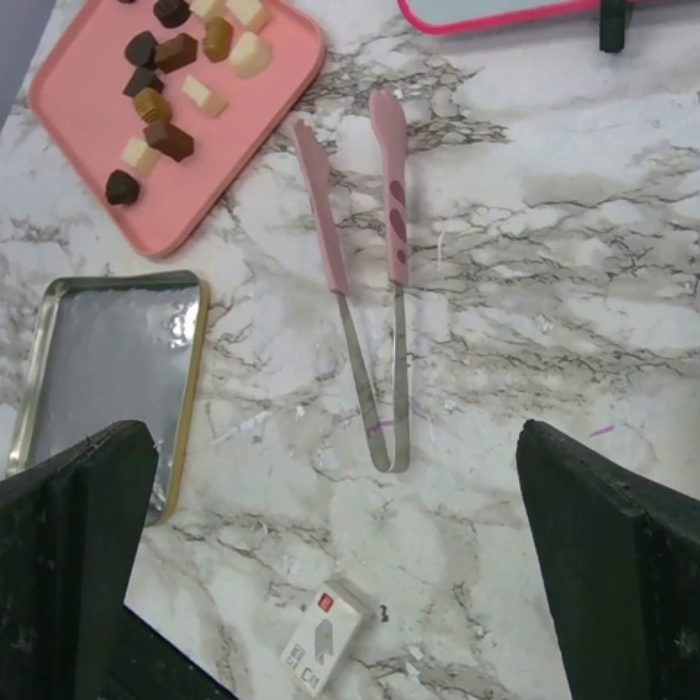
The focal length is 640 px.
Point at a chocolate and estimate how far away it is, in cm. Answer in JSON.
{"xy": [168, 139], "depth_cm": 48.3}
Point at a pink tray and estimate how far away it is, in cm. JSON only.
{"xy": [82, 108], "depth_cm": 59.3}
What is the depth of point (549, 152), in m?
0.366
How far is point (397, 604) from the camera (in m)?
0.351
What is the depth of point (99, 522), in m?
0.119
